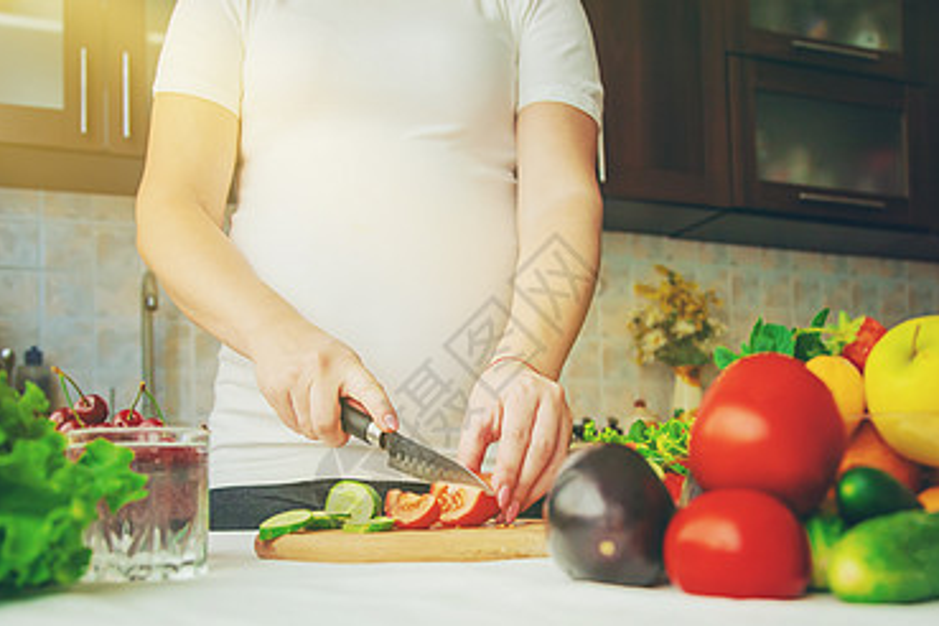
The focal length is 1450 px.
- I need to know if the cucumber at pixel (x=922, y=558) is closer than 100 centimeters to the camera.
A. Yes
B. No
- A
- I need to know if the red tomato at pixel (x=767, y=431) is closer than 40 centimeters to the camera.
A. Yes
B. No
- B
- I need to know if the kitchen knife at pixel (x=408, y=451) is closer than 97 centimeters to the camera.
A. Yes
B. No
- B
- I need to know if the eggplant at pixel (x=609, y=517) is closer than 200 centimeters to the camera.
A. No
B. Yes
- B
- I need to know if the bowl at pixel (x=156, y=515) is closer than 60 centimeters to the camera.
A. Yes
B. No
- B
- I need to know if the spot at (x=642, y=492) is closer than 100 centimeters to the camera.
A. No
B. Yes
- B
